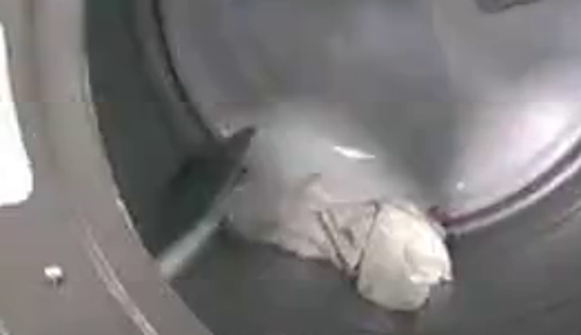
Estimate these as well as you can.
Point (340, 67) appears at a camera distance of 8.9 centimeters.
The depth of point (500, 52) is 8.5 centimeters.
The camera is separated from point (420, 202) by 8.6 centimeters.
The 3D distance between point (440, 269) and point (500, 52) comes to 2.7 centimeters.
